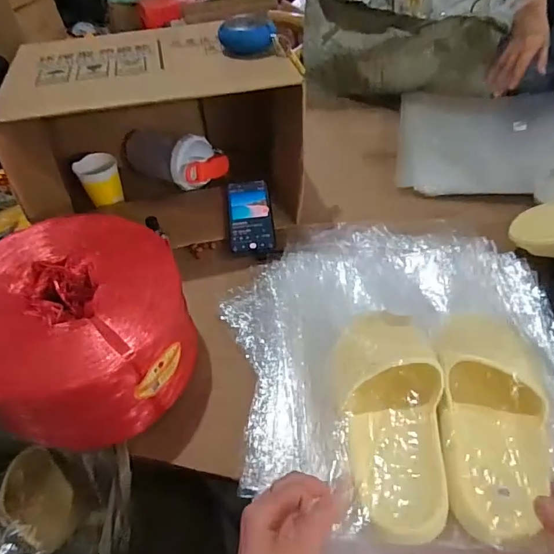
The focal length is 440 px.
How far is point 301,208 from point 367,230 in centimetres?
11.9

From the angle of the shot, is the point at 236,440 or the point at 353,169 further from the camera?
the point at 353,169

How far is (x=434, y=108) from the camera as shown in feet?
3.34

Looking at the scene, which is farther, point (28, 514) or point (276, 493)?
point (28, 514)

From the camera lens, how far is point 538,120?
3.167 ft

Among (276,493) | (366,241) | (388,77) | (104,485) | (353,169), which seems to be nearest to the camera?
(276,493)

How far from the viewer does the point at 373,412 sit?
416 millimetres

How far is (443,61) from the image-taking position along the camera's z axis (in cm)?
106.1

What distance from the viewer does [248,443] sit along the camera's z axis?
1.589ft

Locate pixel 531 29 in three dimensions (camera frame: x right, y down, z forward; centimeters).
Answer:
(52.3, -50.8, 92.6)

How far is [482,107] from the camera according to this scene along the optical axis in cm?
102.5

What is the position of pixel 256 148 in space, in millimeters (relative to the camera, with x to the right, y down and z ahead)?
(-40, -257, 907)

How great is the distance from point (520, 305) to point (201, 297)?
0.44 metres

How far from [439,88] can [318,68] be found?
311mm

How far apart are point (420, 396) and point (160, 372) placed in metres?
0.28

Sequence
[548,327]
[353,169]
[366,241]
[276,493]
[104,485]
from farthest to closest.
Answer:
1. [353,169]
2. [366,241]
3. [548,327]
4. [104,485]
5. [276,493]

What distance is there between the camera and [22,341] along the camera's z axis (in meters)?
0.53

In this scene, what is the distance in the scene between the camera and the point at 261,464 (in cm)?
47.0

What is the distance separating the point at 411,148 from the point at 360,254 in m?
0.36

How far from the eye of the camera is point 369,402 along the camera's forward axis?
16.57 inches

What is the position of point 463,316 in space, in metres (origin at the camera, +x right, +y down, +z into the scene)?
(0.243, 0.052, 0.570)

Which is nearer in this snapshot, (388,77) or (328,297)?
(328,297)

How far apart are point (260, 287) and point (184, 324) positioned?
0.16m
